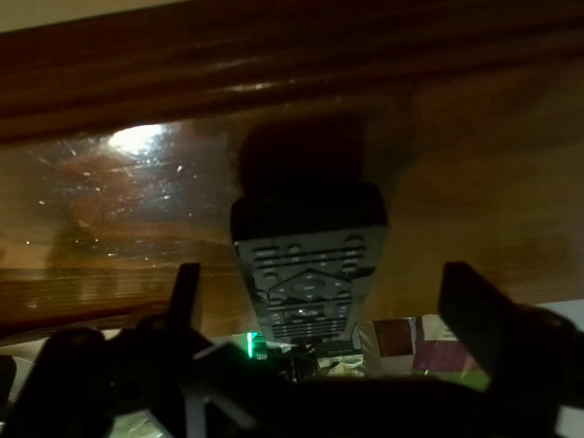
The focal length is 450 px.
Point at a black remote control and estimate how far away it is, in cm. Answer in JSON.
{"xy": [308, 231], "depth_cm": 15.2}
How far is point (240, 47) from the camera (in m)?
0.133
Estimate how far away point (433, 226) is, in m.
0.204
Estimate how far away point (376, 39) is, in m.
0.130
